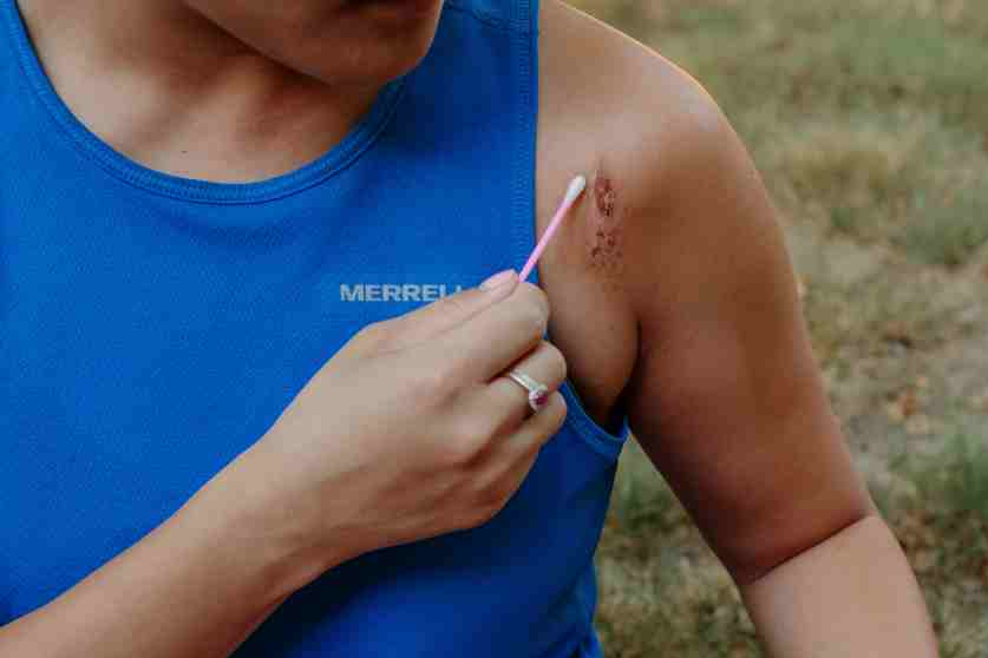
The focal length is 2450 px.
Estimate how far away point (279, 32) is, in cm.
105.8
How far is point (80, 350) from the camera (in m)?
1.15
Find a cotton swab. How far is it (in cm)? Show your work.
Location: (555, 222)
Edges: (521, 280), (584, 177)
Apparent span = sqrt((584 - 521)^2 + (280 - 177)^2) = 121 px
Actual span: about 5.6 cm
Depth = focal length * actual span / apparent span = 2450 * 5.6 / 121 = 113.4 cm
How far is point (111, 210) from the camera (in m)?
1.14
